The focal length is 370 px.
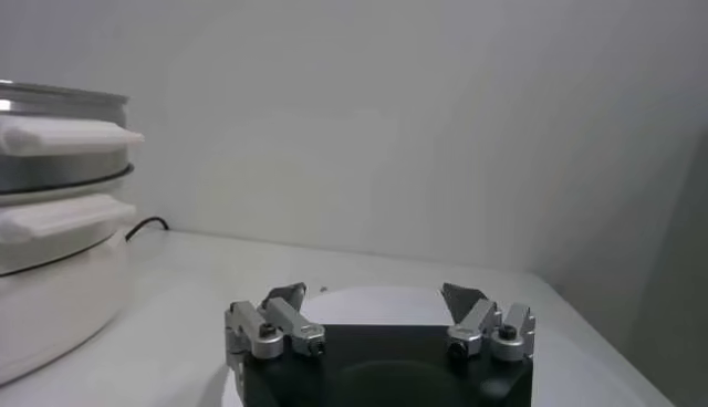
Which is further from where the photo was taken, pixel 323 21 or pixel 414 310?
pixel 323 21

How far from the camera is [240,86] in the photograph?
598 millimetres

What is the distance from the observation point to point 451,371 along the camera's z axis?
0.139 meters

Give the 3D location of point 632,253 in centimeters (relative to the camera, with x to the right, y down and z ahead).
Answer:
(45.8, 7.2, 60.0)

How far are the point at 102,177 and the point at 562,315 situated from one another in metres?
0.530

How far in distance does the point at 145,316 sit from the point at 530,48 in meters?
0.614

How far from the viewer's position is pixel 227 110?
60.8 centimetres

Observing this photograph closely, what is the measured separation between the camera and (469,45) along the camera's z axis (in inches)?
21.43

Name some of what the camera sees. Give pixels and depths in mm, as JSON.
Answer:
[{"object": "plate", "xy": [371, 300], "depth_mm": 407}, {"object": "steamer", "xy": [55, 198], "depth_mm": 268}]

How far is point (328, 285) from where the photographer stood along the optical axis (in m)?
0.492

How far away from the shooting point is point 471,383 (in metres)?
0.131

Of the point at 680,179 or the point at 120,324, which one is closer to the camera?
the point at 120,324

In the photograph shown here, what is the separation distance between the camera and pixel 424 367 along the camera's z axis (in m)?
0.141

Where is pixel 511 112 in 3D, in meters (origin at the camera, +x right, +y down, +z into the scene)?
(0.239, -0.152, 0.562)

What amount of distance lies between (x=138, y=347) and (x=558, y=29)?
2.153ft

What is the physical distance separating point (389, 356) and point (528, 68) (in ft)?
1.769

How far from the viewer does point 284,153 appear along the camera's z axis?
616 millimetres
